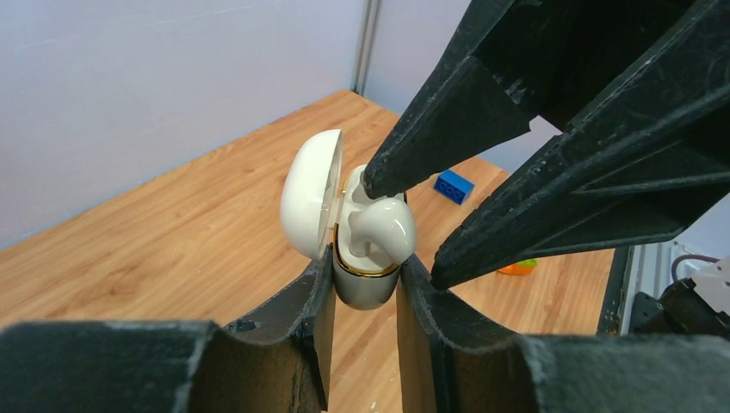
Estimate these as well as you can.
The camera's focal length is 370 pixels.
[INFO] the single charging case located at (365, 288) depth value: 11.0 cm.
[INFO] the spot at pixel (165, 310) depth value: 46.1 cm.
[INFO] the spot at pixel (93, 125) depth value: 49.6 cm.
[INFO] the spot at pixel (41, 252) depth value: 48.3 cm.
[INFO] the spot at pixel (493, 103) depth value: 11.3 cm.
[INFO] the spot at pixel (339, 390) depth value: 43.1 cm.
